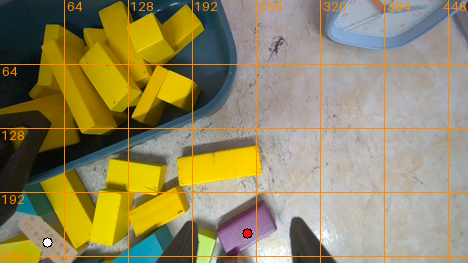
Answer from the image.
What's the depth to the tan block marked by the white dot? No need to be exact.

20 cm

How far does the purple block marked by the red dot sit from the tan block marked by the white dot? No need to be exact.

22 cm

